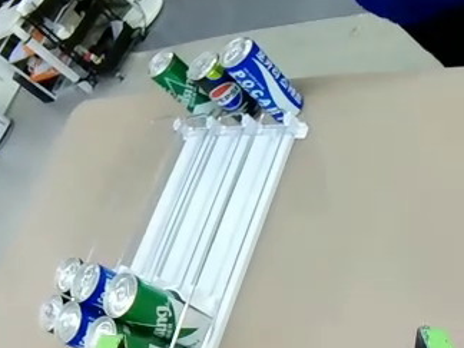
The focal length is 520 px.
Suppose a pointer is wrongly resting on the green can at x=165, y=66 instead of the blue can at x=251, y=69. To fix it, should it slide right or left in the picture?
right
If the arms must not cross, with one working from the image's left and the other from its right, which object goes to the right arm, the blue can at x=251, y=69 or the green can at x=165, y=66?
the blue can
